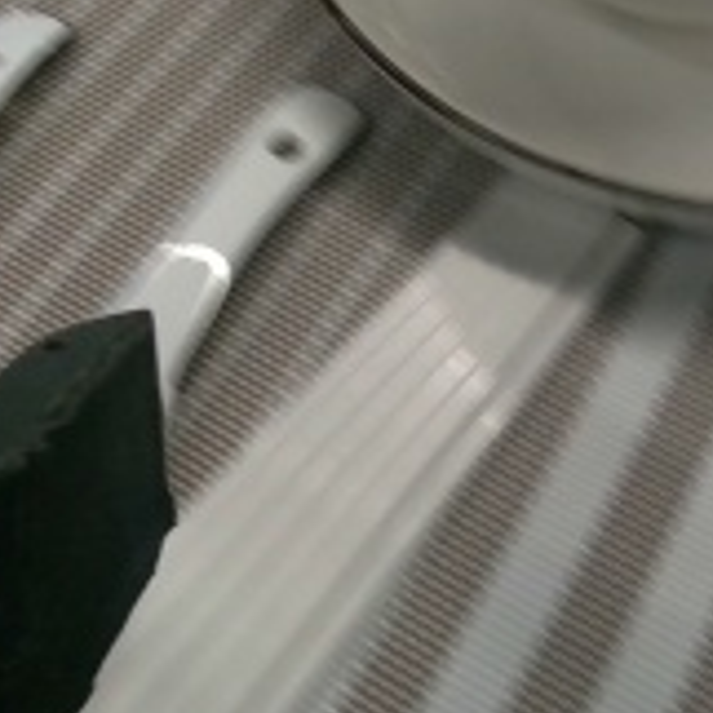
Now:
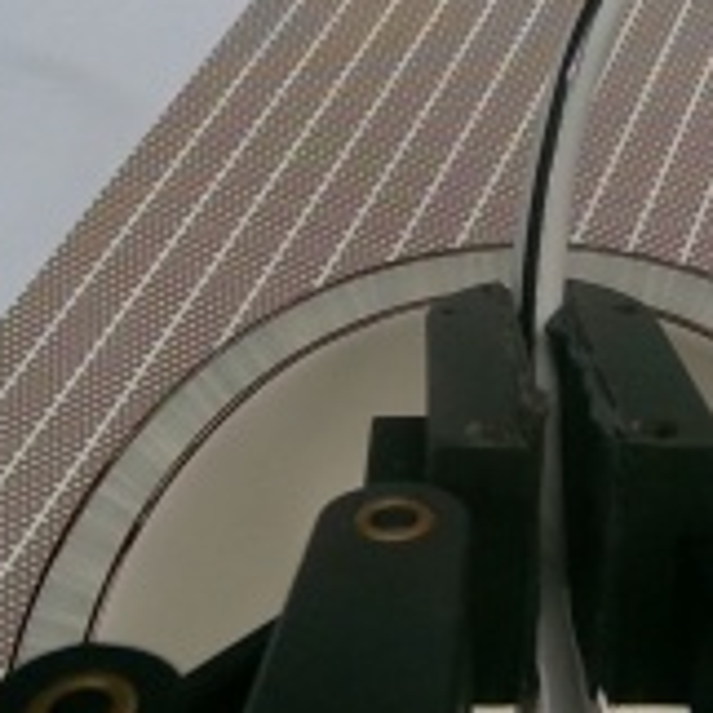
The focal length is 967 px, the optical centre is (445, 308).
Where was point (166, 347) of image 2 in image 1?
out of view
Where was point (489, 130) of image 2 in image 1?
out of view
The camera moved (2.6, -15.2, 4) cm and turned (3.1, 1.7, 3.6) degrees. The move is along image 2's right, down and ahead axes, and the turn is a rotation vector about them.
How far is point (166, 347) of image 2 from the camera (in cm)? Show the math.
In image 1: out of view, so can't triangulate
Depth ≈ 22.2 cm
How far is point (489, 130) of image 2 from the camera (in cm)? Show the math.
In image 1: out of view, so can't triangulate
Depth ≈ 25.2 cm
